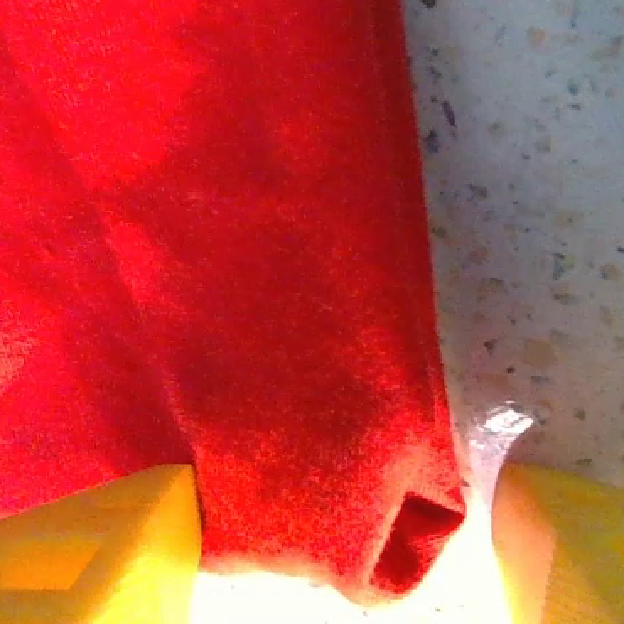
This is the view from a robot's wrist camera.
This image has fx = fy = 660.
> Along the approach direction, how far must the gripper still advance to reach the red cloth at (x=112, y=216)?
~0.015m.
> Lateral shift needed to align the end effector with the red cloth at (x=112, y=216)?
Left 0.033m.
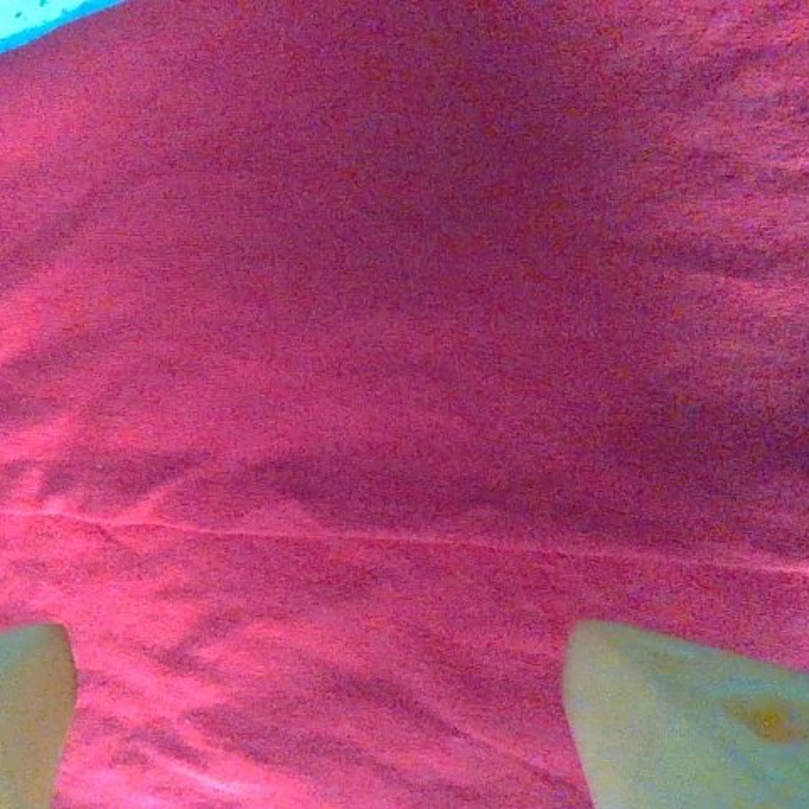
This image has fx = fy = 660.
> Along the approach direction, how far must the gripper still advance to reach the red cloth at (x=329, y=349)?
~0.063m.
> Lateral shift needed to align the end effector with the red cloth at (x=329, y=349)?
Right 0.003m.
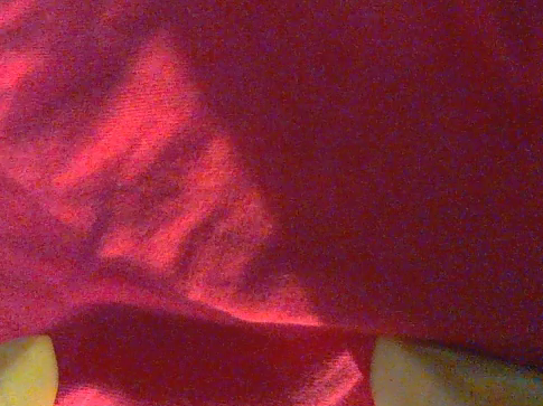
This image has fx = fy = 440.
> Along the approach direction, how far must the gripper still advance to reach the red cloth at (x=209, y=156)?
~0.024m.
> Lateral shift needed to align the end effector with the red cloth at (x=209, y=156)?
Left 0.001m.
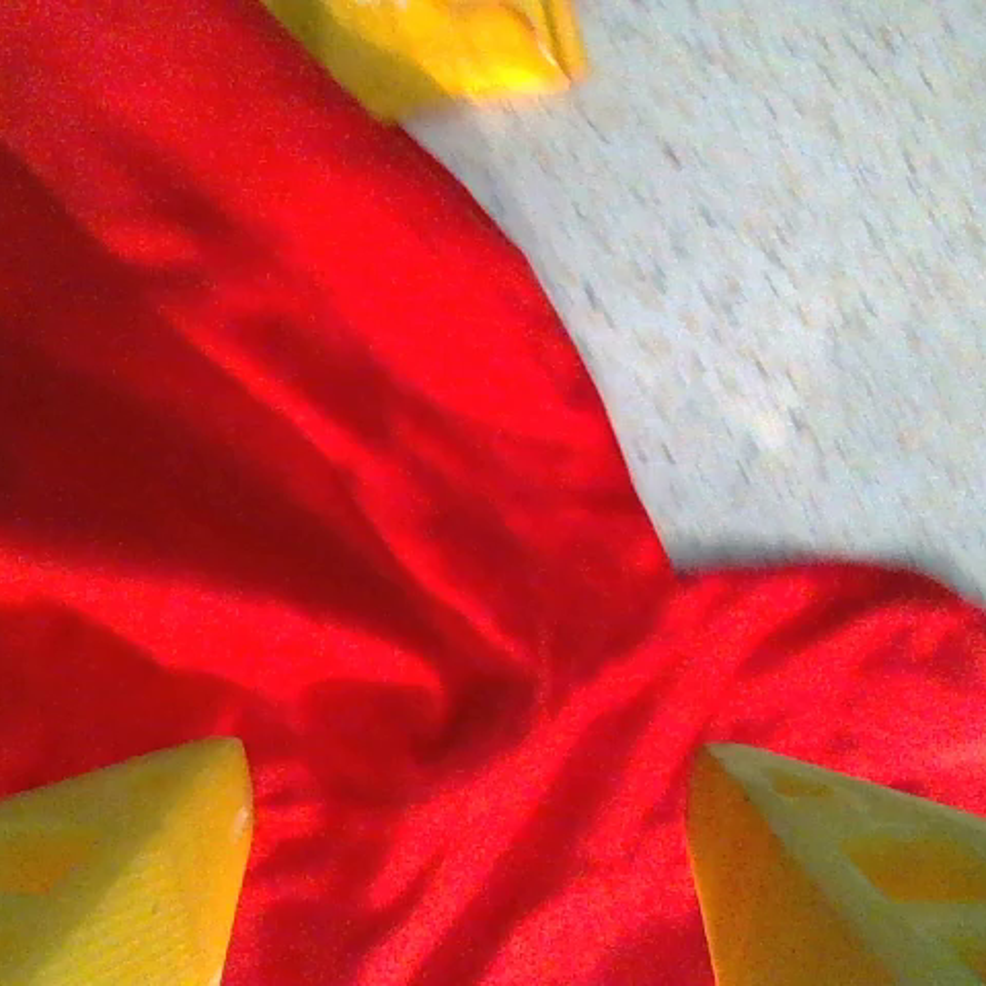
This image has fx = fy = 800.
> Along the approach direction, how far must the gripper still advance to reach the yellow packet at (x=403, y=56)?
~0.123m.
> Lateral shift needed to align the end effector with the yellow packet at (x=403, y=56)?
Left 0.015m.
